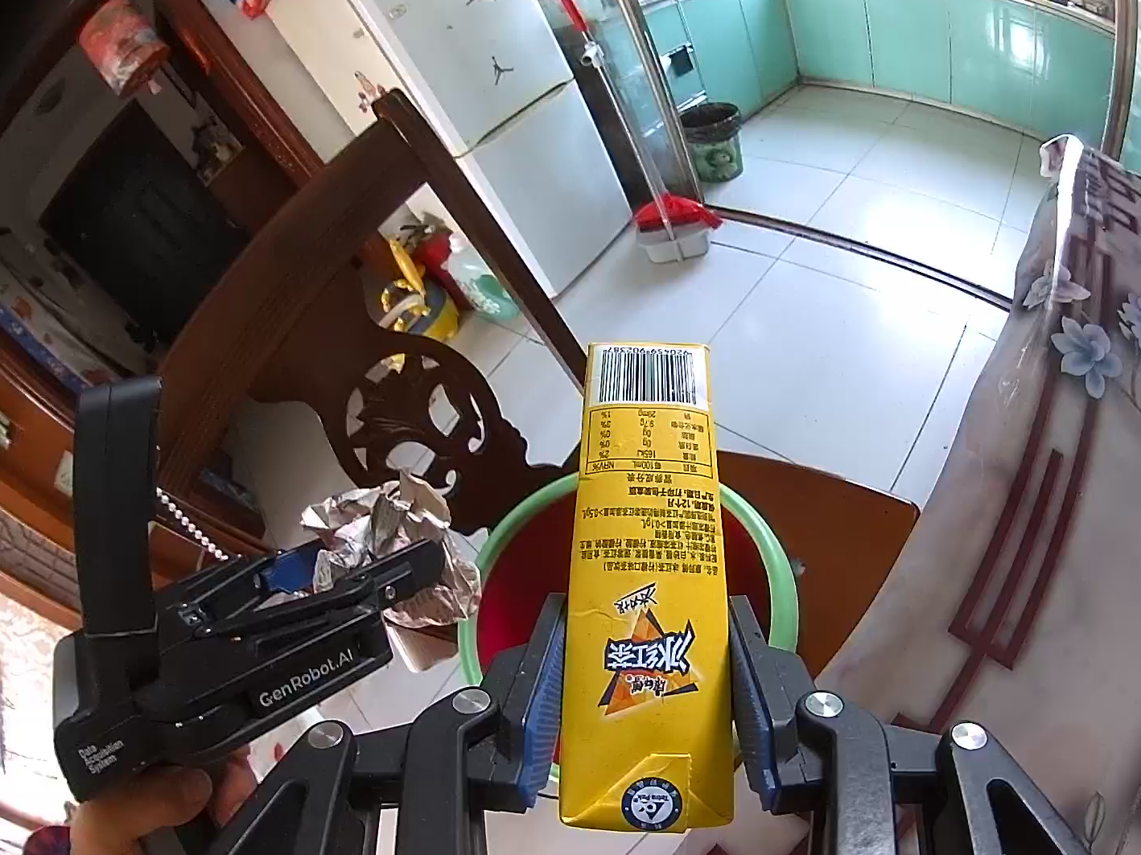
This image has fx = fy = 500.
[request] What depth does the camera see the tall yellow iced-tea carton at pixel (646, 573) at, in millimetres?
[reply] 110 millimetres
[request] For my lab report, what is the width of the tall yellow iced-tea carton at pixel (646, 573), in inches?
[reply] 1.4 inches
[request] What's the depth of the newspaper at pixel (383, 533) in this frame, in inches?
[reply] 7.3 inches
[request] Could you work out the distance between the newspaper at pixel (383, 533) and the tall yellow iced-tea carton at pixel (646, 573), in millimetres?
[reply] 132 millimetres
